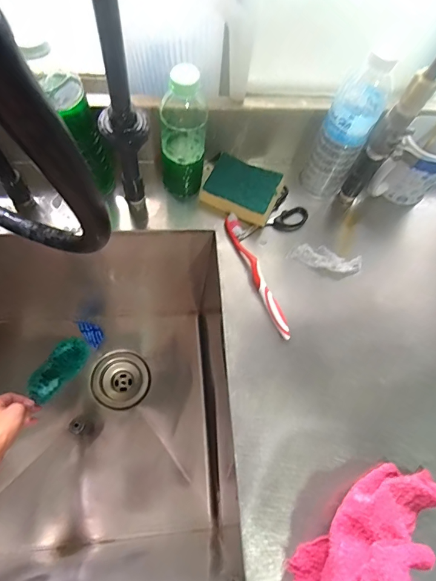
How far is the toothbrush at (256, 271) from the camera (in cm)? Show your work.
Edge pixels: (227, 216), (288, 340)
Real size across the line of sight ≈ 18.3 cm
Size in pixels = √((288 - 227)² + (340 - 216)²) = 138 px
Focal length ≈ 390 px
Depth = focal length × real size / size in pixels = 390 × 18.3 / 138 = 51.7 cm
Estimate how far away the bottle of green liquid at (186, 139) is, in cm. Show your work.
Edge pixels: (183, 63), (183, 199)
Real size across the line of sight ≈ 17.1 cm
Size in pixels = 199 - 63 = 136 px
Depth = focal length × real size / size in pixels = 390 × 17.1 / 136 = 49.0 cm
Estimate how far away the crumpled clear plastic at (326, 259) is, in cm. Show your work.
Edge pixels: (292, 251), (361, 267)
Real size across the line of sight ≈ 9.9 cm
Size in pixels = √((361 - 292)² + (267 - 251)²) = 71 px
Depth = focal length × real size / size in pixels = 390 × 9.9 / 71 = 54.4 cm
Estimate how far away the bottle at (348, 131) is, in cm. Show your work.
Edge pixels: (389, 46), (307, 193)
Real size across the line of sight ≈ 21.5 cm
Size in pixels = √((389 - 307)² + (193 - 46)²) = 168 px
Depth = focal length × real size / size in pixels = 390 × 21.5 / 168 = 49.9 cm
